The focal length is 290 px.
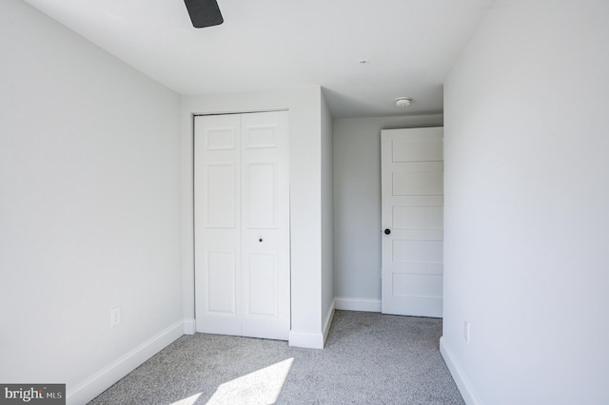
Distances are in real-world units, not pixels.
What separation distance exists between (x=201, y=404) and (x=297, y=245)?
53.0 inches

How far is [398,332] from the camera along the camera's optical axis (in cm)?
290

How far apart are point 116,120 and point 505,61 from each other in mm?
2457

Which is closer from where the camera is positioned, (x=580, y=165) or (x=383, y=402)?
(x=580, y=165)

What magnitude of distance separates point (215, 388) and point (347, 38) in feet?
8.26

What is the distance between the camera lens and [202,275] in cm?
287

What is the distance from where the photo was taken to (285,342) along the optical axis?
2.69 metres

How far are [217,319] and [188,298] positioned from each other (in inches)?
14.2

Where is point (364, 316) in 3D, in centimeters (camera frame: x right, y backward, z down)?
(71, -336, 134)

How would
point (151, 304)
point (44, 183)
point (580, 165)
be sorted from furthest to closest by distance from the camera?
point (151, 304) > point (44, 183) > point (580, 165)

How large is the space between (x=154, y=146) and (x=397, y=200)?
2.61 metres

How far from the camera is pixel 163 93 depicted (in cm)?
261

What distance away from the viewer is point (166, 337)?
8.57ft

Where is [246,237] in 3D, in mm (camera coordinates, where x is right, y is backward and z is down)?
(-562, -2793, 339)

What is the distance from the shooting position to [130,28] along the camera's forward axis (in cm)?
174

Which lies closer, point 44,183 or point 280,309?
point 44,183

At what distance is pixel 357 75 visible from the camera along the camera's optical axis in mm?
2363

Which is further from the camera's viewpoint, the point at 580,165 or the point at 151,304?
the point at 151,304

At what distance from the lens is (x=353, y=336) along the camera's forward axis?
111 inches

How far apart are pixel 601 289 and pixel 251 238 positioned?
2394 mm

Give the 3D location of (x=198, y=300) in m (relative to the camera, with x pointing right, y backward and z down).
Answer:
(-1.07, -2.88, 0.99)

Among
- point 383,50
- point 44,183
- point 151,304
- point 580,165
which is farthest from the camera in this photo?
point 151,304

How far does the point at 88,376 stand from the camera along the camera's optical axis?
6.16 ft
